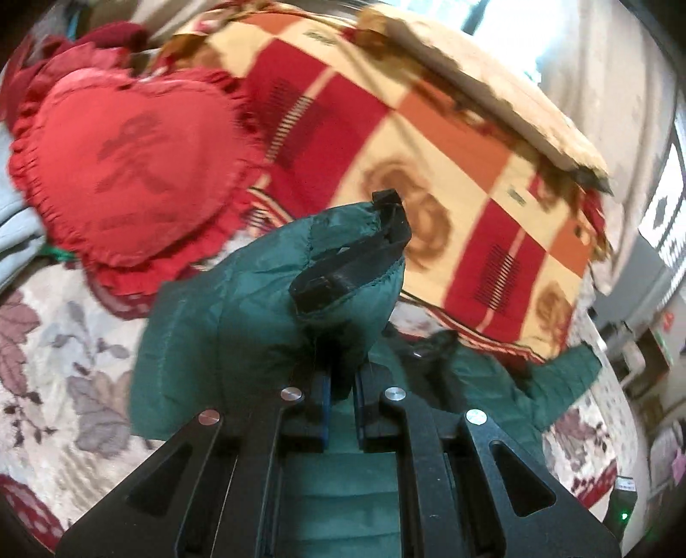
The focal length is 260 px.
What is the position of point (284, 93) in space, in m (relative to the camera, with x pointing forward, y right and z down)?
(0.359, -0.092, -0.317)

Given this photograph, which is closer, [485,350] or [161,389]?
[161,389]

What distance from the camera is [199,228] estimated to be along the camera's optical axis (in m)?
0.36

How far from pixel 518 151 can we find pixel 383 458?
0.62m

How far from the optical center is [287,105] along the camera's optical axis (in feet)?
1.19

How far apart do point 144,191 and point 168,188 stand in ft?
0.12

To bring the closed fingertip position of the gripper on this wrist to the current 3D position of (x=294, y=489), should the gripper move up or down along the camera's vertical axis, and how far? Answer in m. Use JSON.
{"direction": "down", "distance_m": 0.153}

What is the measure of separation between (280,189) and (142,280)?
25.8cm

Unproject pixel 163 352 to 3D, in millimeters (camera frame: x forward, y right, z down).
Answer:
(122, -100, 40)

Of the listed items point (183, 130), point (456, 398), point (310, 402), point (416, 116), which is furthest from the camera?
point (416, 116)

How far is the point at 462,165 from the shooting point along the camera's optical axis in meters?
0.44

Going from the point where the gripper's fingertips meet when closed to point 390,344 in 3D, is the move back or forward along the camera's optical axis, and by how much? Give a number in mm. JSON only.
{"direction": "forward", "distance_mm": 281}

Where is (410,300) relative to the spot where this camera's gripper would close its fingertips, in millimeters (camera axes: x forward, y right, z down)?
(348, 133, -1)

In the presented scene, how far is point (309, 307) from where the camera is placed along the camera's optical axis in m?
0.10

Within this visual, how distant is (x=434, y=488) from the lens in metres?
0.04

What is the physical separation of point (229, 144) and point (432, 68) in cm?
39.5

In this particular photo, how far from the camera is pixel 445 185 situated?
1.466 feet

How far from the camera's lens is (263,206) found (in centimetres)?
40.5

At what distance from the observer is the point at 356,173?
1.382 ft

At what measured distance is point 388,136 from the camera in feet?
1.33

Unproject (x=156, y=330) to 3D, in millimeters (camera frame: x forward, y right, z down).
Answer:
(128, -109, 29)

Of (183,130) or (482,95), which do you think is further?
(482,95)

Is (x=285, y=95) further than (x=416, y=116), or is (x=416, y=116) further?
(x=416, y=116)

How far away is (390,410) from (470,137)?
527mm

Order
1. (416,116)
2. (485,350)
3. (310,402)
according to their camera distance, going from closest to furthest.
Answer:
(310,402) → (416,116) → (485,350)

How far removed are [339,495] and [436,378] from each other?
0.24m

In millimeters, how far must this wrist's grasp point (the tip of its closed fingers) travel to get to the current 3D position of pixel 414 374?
283
